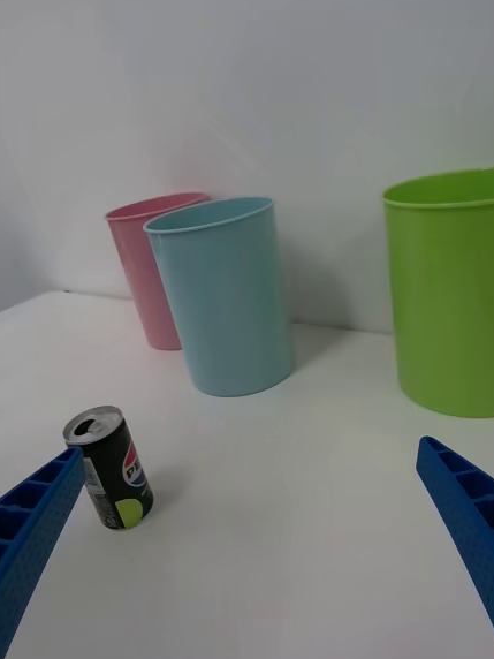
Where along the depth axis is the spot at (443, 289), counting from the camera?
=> 42.0 centimetres.
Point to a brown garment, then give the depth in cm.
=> Not in frame.
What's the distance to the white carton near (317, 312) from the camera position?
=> Not in view.
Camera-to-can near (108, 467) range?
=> 38.5 centimetres.
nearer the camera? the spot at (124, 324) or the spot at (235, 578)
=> The spot at (235, 578).
